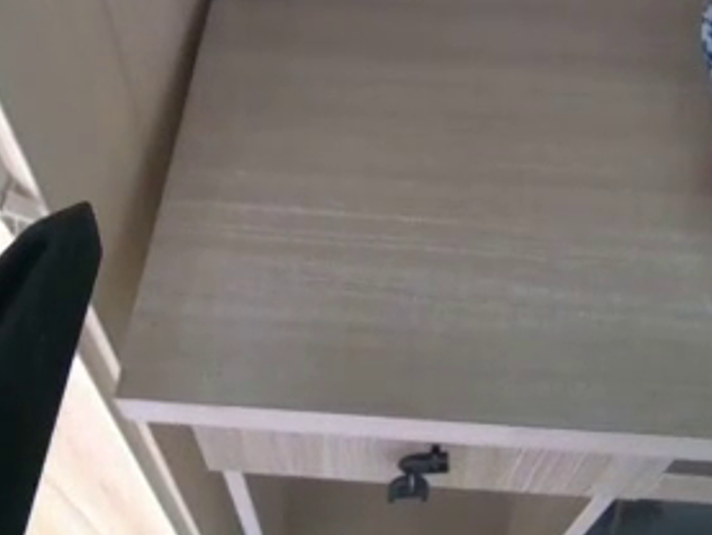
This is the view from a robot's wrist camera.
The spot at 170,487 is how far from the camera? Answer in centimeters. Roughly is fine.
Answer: approx. 71 cm
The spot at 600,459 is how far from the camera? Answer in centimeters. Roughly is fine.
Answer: approx. 51 cm
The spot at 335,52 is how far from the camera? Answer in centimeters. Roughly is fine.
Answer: approx. 58 cm
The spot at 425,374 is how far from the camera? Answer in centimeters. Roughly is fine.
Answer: approx. 45 cm
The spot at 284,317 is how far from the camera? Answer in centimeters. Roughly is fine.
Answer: approx. 46 cm
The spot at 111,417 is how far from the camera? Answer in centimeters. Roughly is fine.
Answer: approx. 56 cm
